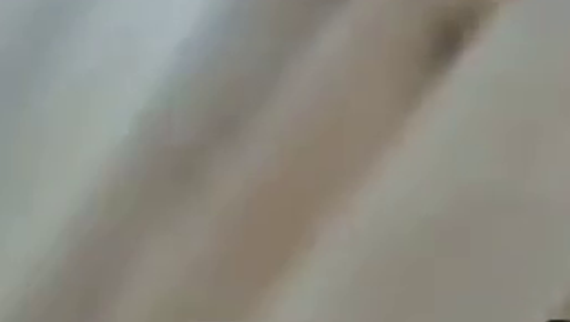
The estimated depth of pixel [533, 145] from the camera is 257 mm.
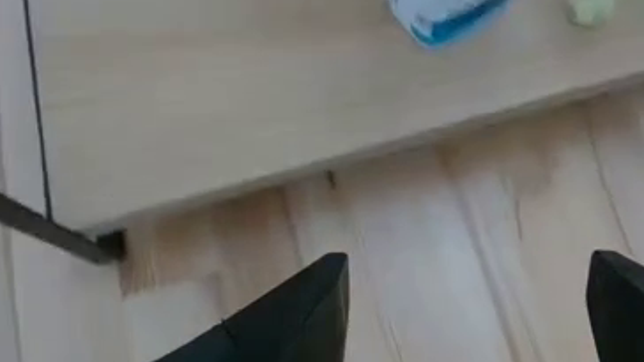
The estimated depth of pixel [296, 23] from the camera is 259 mm.
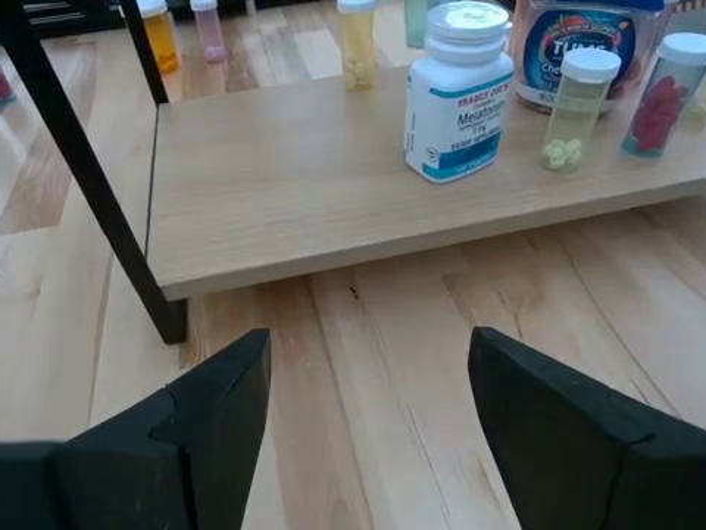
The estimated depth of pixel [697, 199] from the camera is 334 mm.
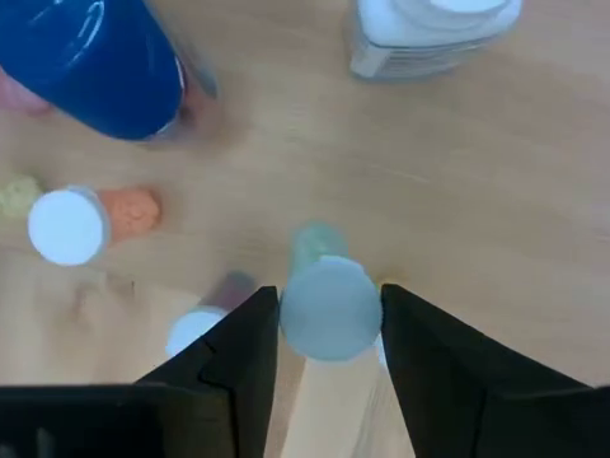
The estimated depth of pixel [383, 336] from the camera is 104 mm.
